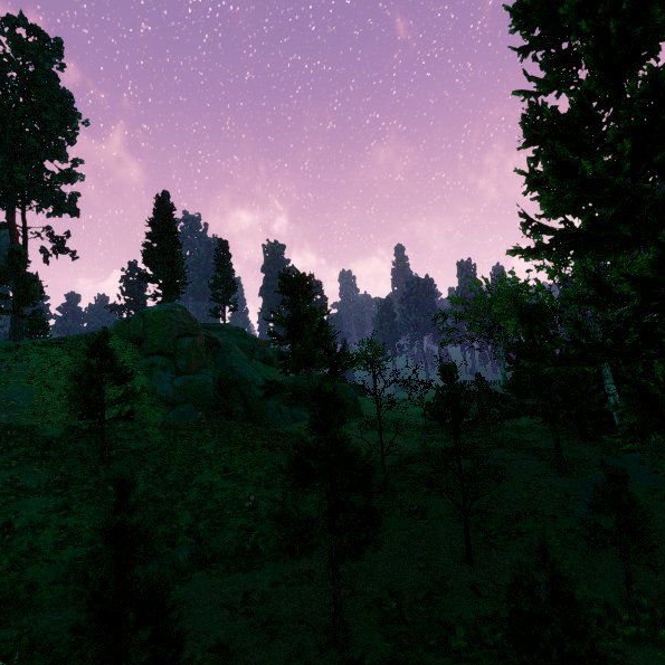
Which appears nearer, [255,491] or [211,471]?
[255,491]

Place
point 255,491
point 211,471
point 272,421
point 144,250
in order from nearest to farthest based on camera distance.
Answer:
point 255,491 → point 211,471 → point 272,421 → point 144,250

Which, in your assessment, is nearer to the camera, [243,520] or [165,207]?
[243,520]

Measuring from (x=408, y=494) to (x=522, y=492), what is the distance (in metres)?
5.15

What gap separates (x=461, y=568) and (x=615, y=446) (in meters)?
15.9

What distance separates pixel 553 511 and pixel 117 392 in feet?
94.9

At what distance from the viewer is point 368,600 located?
10177 mm

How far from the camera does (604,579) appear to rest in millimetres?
10991

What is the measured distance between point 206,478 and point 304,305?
10.7 meters

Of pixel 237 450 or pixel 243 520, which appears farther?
pixel 237 450

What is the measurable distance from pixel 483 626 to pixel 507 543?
5034 mm

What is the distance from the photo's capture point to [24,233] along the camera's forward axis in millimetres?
44138

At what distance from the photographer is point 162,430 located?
22.2 m

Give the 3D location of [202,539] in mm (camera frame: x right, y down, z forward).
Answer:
(-4639, 7418, 12906)

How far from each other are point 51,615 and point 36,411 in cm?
1977

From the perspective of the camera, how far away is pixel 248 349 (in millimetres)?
47328

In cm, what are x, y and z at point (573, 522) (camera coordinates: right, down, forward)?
(946, 744, 1392)

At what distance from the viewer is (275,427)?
102 ft

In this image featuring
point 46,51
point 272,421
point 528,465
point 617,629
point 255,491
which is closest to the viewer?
point 617,629

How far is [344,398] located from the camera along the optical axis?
30.0ft

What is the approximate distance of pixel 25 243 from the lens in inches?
1737

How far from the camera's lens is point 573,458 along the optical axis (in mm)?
19720

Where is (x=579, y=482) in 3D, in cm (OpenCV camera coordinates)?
(1146, 695, 1648)
